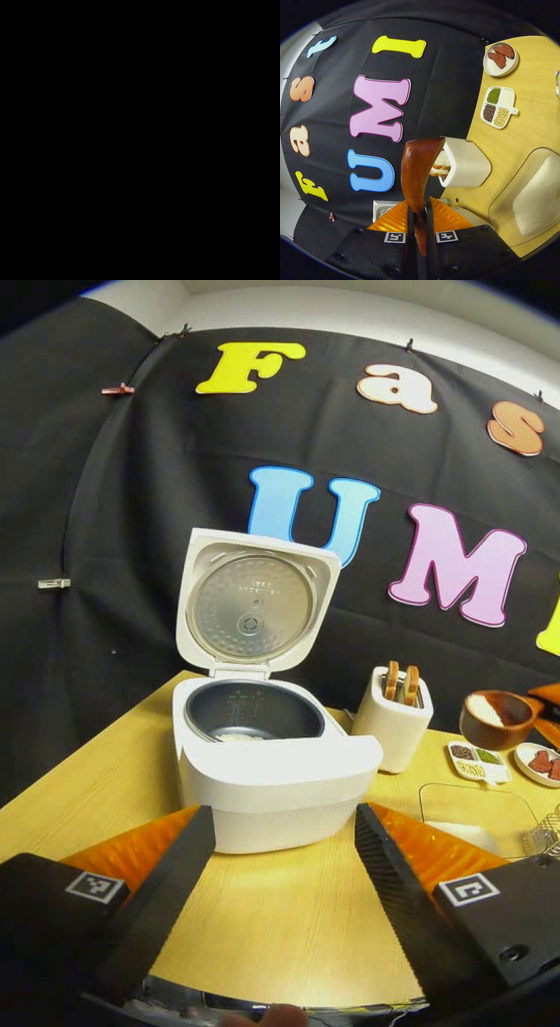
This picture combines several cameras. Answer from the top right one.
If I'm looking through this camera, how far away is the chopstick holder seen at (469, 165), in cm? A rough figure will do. 35
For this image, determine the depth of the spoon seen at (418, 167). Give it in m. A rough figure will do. 0.09
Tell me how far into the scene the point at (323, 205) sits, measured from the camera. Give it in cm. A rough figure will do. 65
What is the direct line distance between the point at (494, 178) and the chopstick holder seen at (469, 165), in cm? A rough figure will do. 12
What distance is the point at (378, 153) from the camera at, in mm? 679
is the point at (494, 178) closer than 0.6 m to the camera yes
